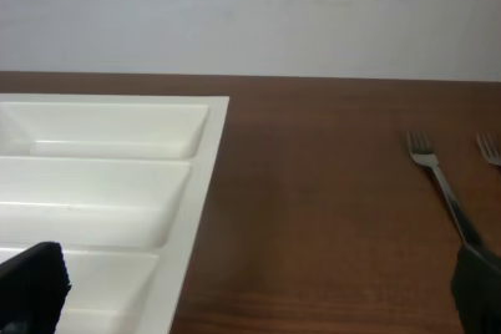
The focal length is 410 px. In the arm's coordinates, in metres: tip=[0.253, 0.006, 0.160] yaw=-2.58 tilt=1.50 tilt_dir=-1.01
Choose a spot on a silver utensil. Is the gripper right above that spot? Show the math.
Silver utensil: at (421, 151)
Spot straight below the gripper: below the image
Offset right in the image ~ 0.178 m
Offset up in the image ~ 0.302 m
Image right, in the arm's axes = (cos(yaw), sin(yaw)) = (cos(-2.58), sin(-2.58)) = (-0.846, -0.533)
Image up, in the arm's axes = (-sin(yaw), cos(yaw)) = (0.533, -0.846)
Move = offset right * image right + offset up * image up = 0.178 * (-0.846, -0.533) + 0.302 * (0.533, -0.846) = (0.010, -0.350) m
New position = tip + move = (0.253, 0.006) + (0.010, -0.350) = (0.263, -0.344) m
Distance to move = sqrt(0.010**2 + (-0.350)**2) = 0.350 m
Lined up (within 0.02 m)? 0.350 >= 0.02, so no
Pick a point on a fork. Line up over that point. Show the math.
Fork: at (492, 152)
Spot straight below the gripper: below the image
Offset right in the image ~ 0.256 m
Offset up in the image ~ 0.300 m
Image right, in the arm's axes = (cos(yaw), sin(yaw)) = (cos(-2.58), sin(-2.58)) = (-0.846, -0.533)
Image up, in the arm's axes = (-sin(yaw), cos(yaw)) = (0.533, -0.846)
Move = offset right * image right + offset up * image up = 0.256 * (-0.846, -0.533) + 0.300 * (0.533, -0.846) = (-0.057, -0.390) m
New position = tip + move = (0.253, 0.006) + (-0.057, -0.390) = (0.196, -0.384) m
Distance to move = sqrt((-0.057)**2 + (-0.390)**2) = 0.394 m
Lined up before the move (within 0.02 m)? 0.394 >= 0.02, so no
